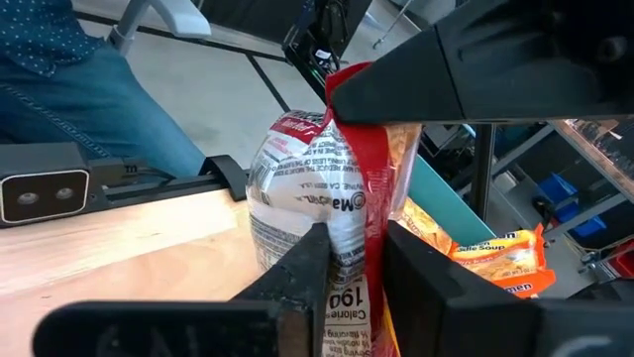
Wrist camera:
- distance from the red-and-white packet at (327,188) to the spot at (612,110), in cm? Return JSON.
- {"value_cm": 7.7}
- distance from the spot at (470,198) to the spot at (601,270), in cm? Return JSON.
- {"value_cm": 371.3}
- distance from the spot at (297,148) to the spot at (142,48), in cm? Return JSON.
- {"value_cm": 196.9}
- distance from the spot at (528,169) to the spot at (473,52), in cm? Return JSON.
- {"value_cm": 340.5}
- Could you figure out which of the spot at (612,110) and the spot at (142,48) is farther away? Return JSON.
- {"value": "spot at (142,48)"}
